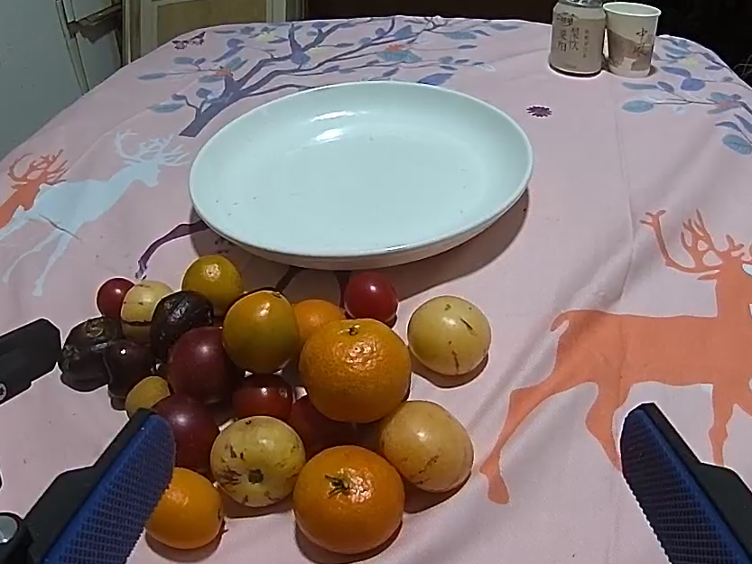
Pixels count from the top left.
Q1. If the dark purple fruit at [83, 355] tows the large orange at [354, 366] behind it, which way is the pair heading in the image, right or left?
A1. left

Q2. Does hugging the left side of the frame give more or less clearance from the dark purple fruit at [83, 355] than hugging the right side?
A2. less

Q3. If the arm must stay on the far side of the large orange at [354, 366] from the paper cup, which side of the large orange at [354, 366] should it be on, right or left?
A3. left

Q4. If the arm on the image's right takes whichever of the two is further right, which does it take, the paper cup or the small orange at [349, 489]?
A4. the paper cup

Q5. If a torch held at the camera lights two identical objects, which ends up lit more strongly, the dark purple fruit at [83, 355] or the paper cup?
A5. the dark purple fruit

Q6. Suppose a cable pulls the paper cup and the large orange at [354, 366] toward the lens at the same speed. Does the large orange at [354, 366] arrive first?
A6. yes

